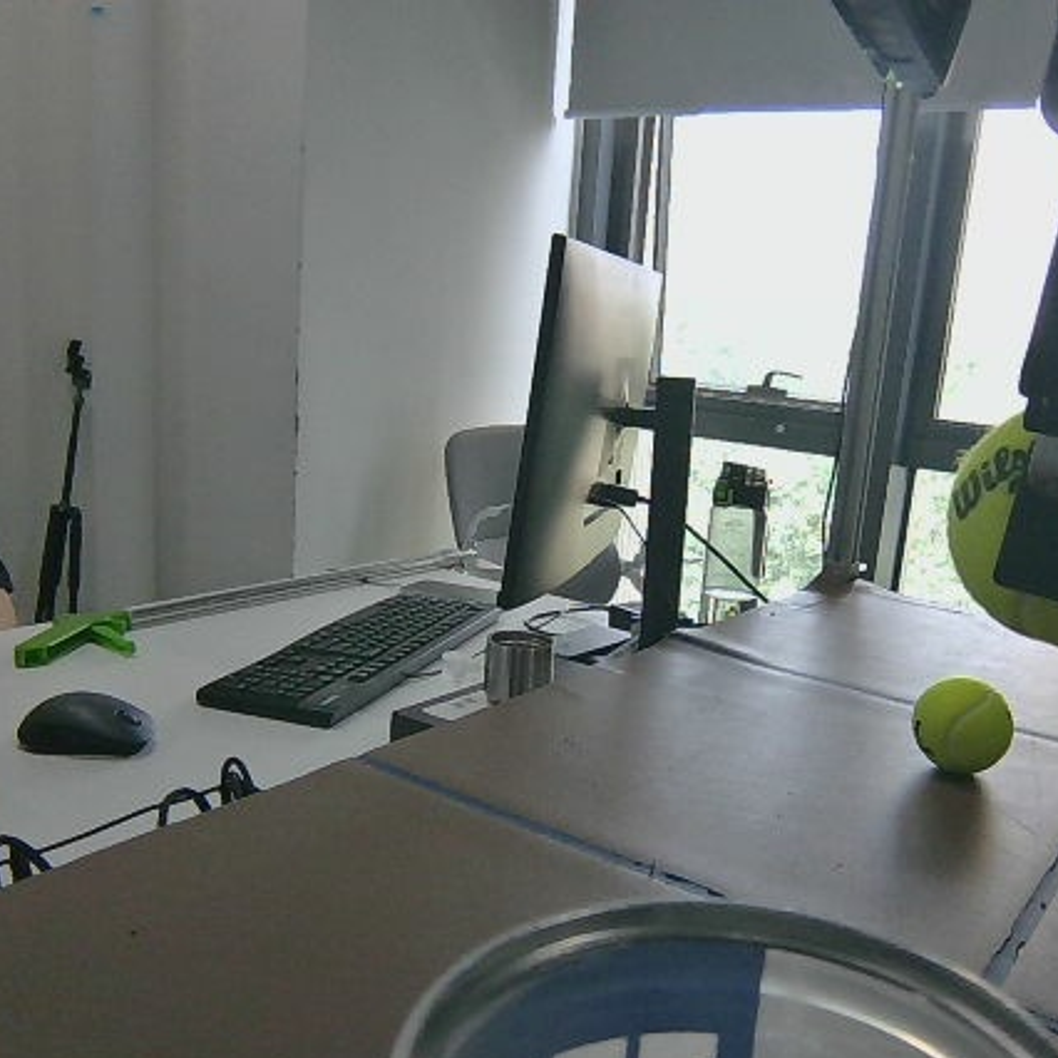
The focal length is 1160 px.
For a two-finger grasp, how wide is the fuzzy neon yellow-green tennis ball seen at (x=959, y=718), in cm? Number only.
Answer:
6.5
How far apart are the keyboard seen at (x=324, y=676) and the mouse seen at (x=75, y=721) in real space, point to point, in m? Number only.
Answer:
0.249
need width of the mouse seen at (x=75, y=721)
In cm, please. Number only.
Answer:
5.7
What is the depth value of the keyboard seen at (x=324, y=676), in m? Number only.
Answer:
1.149
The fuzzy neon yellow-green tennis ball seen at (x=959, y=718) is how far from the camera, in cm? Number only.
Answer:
78.0
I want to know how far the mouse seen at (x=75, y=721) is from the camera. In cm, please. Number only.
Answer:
95.9
